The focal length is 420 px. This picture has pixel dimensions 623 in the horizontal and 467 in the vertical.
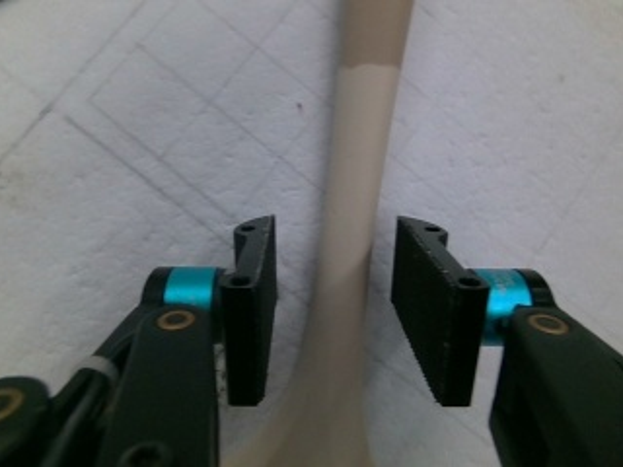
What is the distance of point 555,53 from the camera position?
0.408 ft

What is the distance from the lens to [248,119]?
112mm

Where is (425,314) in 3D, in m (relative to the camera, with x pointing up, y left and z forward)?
(-0.015, -0.021, 0.079)

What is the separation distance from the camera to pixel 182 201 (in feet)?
0.35

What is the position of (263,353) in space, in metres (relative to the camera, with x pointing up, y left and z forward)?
(-0.021, 0.009, 0.075)

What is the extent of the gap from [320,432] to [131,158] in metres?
0.08

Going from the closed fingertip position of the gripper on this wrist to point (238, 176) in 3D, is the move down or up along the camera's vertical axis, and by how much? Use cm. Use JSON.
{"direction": "up", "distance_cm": 2.2}

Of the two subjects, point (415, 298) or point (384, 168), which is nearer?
point (415, 298)

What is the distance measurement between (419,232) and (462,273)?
1.7cm

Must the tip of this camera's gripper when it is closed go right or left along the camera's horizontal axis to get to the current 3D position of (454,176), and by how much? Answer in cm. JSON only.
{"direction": "right", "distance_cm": 3.4}

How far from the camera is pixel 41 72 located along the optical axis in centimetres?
10.6

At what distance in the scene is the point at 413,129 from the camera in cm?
11.8

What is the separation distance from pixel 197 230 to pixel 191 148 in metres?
0.02

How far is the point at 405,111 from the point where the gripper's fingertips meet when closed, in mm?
46

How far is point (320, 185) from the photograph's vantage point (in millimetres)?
113

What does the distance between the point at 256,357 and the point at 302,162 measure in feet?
0.19

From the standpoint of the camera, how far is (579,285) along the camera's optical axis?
0.12 metres

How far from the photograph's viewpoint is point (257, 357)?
71 millimetres

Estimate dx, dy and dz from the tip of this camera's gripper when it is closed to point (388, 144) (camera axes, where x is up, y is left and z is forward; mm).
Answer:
(31, -15, 2)

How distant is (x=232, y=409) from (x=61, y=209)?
6.6cm

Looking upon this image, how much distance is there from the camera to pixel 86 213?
105 mm

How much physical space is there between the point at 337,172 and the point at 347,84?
0.081 ft

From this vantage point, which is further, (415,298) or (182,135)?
(182,135)

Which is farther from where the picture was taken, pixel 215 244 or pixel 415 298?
pixel 215 244

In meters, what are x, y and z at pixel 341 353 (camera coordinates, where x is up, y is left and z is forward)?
(-0.031, -0.008, 0.110)
